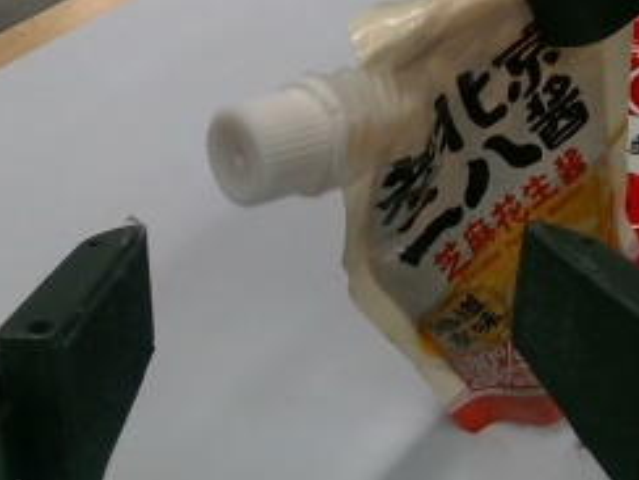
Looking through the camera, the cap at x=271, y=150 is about ten centimetres away.
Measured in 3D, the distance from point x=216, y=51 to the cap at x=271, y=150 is thirty centimetres.
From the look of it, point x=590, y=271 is eight centimetres from the camera.
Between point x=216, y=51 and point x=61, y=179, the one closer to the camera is point x=61, y=179.
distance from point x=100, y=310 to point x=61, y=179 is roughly twenty-five centimetres
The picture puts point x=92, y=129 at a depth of thirty-two centimetres.
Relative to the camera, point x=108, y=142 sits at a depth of thirty-two centimetres.
